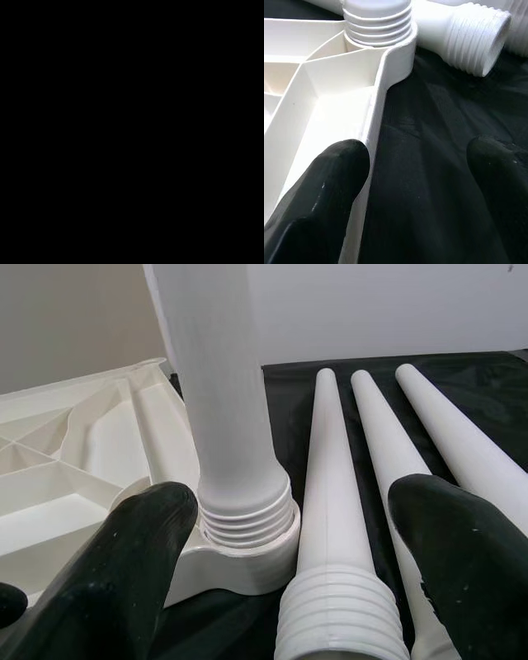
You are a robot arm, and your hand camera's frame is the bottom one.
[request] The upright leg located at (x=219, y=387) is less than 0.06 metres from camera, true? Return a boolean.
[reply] false
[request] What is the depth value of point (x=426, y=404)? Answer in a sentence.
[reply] I'd say 0.304 metres.
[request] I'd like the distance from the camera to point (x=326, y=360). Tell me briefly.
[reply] 0.555 metres.
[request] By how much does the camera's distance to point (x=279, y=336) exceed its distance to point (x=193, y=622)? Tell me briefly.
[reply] 0.384 metres more distance.
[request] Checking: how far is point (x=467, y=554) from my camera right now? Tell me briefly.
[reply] Approximately 0.066 metres.
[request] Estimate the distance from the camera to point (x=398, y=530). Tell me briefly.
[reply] 0.097 metres.
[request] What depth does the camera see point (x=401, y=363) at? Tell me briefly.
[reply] Somewhere near 0.503 metres.
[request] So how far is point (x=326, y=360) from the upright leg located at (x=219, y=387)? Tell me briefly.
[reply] 0.460 metres
